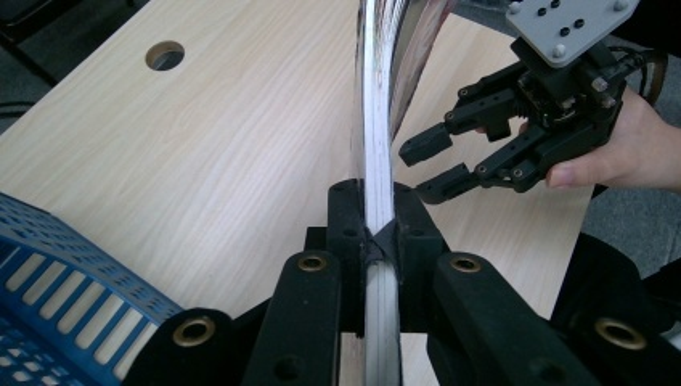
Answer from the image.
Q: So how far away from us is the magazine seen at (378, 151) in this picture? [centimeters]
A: 10 centimetres
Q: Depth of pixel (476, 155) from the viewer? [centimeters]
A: 38 centimetres
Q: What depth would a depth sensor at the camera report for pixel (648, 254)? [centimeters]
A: 100 centimetres
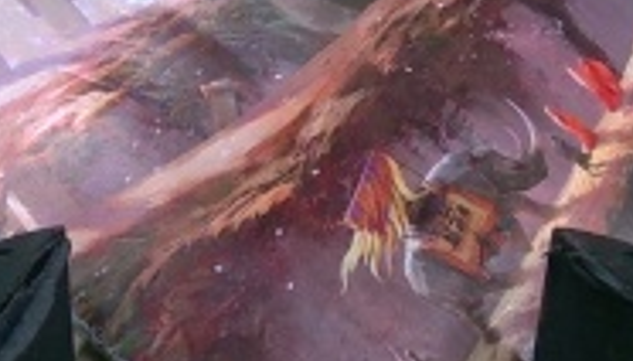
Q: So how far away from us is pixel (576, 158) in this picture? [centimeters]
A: 13 centimetres
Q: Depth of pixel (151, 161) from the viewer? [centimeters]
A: 11 centimetres
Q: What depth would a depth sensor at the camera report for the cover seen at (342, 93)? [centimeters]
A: 13 centimetres
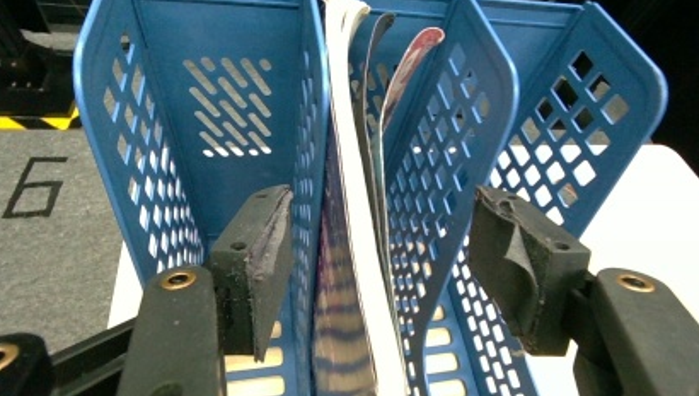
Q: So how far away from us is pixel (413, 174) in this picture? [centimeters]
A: 27 centimetres
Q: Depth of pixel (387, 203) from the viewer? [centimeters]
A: 32 centimetres
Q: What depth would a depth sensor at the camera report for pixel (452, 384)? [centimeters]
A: 35 centimetres
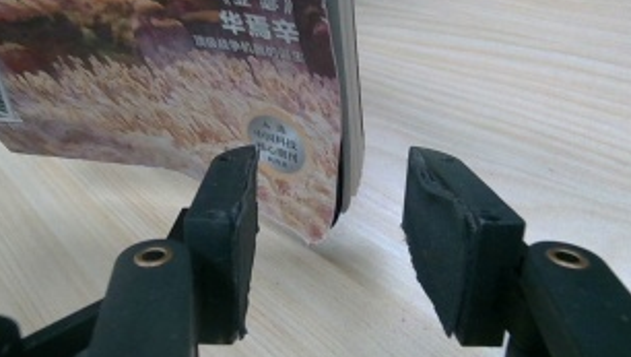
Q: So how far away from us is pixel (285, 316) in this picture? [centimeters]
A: 19 centimetres
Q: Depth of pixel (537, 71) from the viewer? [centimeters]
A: 26 centimetres
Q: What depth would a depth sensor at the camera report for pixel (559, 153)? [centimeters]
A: 22 centimetres
